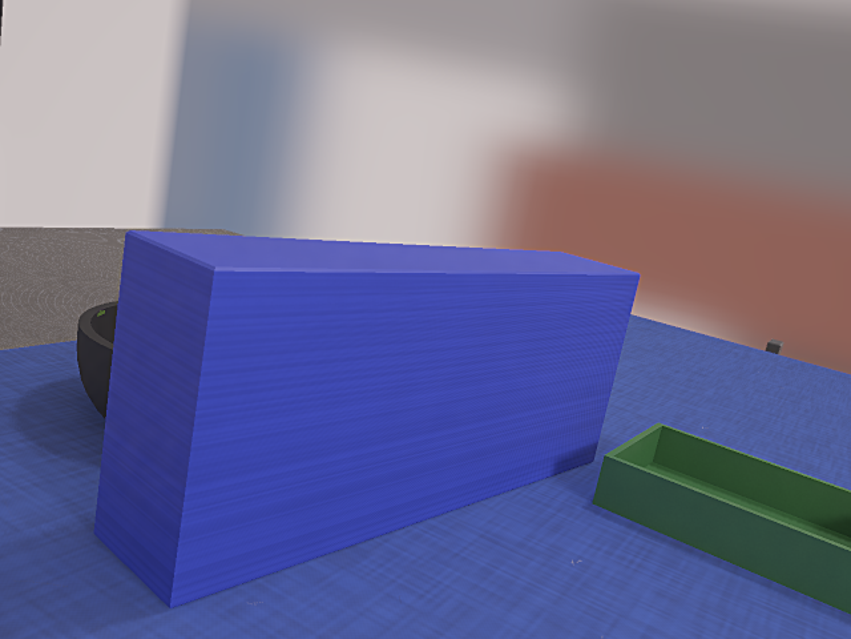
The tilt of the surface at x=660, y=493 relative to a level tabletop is 90°.
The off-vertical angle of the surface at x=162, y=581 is 0°.
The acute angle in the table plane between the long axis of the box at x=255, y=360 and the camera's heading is 40°.
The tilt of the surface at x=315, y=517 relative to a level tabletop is 90°.
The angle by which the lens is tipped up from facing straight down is 78°.
